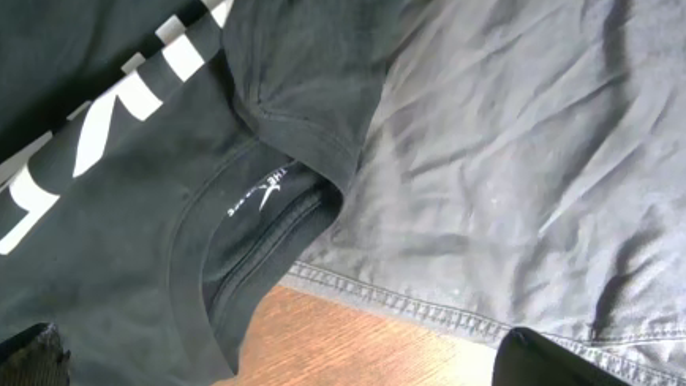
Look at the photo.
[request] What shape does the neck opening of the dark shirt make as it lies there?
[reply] A curved, elongated loop
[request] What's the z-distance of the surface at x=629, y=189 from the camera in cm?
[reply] 32
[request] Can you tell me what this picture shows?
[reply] A dark shirt with bold white printing lies beside a wrinkled grey cloth with a stitched hem on a wood-look surface, with dark gripper tips at the lower edge.
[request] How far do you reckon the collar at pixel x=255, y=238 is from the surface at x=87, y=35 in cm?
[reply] 16
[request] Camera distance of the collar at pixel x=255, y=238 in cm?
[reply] 30
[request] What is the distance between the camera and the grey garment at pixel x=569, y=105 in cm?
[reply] 31
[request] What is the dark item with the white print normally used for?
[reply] Wearing on the upper body
